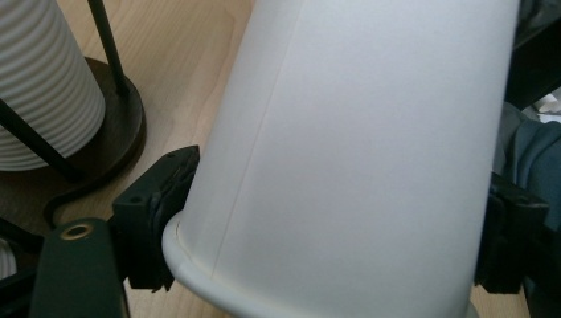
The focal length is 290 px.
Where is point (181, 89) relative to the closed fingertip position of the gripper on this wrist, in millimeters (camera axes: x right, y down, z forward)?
(-84, -54, 104)

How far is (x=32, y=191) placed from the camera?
15.0 cm

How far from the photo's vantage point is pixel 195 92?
21.6 centimetres

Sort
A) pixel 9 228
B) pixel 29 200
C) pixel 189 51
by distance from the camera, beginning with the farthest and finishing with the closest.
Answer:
pixel 189 51 → pixel 29 200 → pixel 9 228

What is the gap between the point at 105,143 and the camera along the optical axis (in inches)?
6.74

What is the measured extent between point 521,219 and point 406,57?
4.4 cm

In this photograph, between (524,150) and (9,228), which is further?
(524,150)

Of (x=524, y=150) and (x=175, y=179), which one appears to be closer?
(x=175, y=179)

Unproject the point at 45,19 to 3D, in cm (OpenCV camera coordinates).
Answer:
(-9.8, -5.8, 11.9)

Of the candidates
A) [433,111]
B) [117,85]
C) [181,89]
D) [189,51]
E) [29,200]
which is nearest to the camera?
[433,111]

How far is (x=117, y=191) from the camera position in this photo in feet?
0.556

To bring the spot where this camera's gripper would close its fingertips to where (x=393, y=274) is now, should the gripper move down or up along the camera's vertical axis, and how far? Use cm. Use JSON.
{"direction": "down", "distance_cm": 1.9}

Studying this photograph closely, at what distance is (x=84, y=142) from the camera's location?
6.49 inches

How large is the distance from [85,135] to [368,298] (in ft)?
0.569

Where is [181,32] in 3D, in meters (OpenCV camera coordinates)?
(-0.085, -0.108, 0.245)

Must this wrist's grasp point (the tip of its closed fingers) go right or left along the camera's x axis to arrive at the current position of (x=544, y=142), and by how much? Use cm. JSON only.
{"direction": "right", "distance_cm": 22.6}

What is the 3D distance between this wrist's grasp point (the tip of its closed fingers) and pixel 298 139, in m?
0.057

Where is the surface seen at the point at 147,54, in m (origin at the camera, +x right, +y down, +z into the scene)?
(-0.105, -0.082, 0.225)

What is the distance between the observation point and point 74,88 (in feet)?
0.477

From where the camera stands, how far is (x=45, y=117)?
0.448 ft

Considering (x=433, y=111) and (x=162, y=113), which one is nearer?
(x=433, y=111)

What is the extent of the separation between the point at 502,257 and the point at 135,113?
0.196 metres

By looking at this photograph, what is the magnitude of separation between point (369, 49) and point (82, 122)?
0.536ft

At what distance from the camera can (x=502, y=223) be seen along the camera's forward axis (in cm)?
6.3

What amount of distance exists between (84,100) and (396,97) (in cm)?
16.5

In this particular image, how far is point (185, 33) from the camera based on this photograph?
245 millimetres

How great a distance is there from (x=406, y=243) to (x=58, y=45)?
0.160 meters
